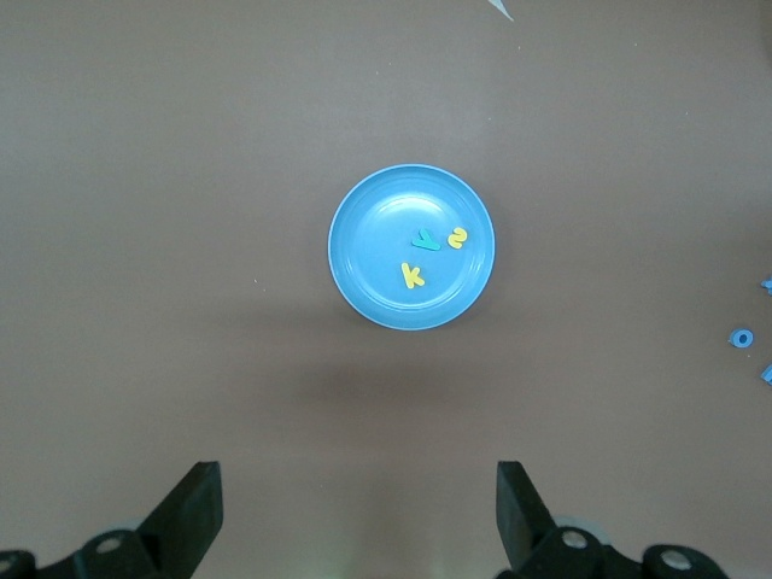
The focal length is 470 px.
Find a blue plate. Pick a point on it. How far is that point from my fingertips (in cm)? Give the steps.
Where the fingertips would meet: at (360, 471), depth ≈ 16.4 cm
Blue plate: at (411, 247), depth ≈ 57.3 cm
Ahead = object depth − fingertip depth = 57.3 − 16.4 = 40.9 cm
Right of the fingertips ≈ 3.7 cm
Down from the fingertips ≈ -12.0 cm
Total distance = √(ahead² + right² + down²) = √(40.9² + 3.7² + (-12.0)²) = 42.8 cm
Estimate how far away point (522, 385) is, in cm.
61.2
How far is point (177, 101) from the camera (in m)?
0.55
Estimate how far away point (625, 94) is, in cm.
54.7
